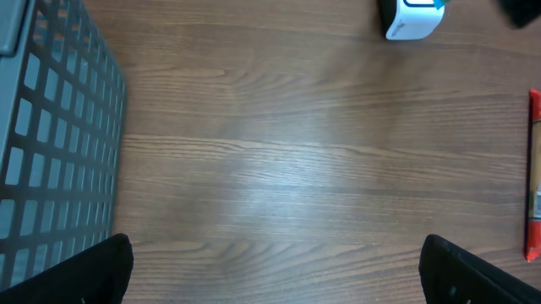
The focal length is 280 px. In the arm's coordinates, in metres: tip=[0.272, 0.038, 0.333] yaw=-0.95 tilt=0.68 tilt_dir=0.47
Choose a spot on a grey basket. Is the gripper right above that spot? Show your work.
Grey basket: at (62, 93)
Where the gripper would land: (245, 220)
Offset right in the image ≈ -0.174 m
Offset up in the image ≈ 0.116 m
Image right, in the arm's axes = (cos(yaw), sin(yaw)) = (cos(-0.95), sin(-0.95)) = (0.582, -0.813)
Image up, in the arm's axes = (-sin(yaw), cos(yaw)) = (0.813, 0.582)
Move = offset right × image right + offset up × image up = -0.174 × (0.582, -0.813) + 0.116 × (0.813, 0.582) = (-0.007, 0.209) m
Target = tip + move = (0.272, 0.038) + (-0.007, 0.209) = (0.265, 0.247) m
Distance to move = √((-0.007)² + 0.209²) = 0.209 m
Lined up (within 0.02 m)? 0.209 ≥ 0.02, so no
